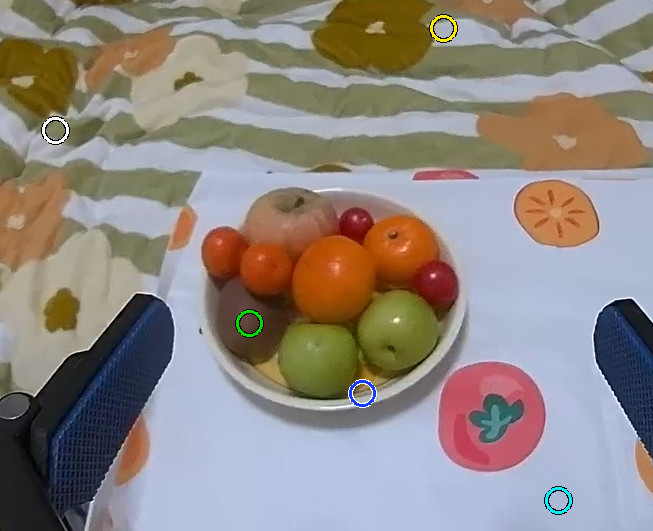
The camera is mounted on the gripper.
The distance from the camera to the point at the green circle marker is 355 millimeters.
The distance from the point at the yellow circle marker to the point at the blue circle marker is 803 millimeters.
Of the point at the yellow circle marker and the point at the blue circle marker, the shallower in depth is the point at the blue circle marker.
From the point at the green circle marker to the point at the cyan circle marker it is 245 millimeters.
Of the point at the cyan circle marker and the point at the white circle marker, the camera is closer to the point at the cyan circle marker.
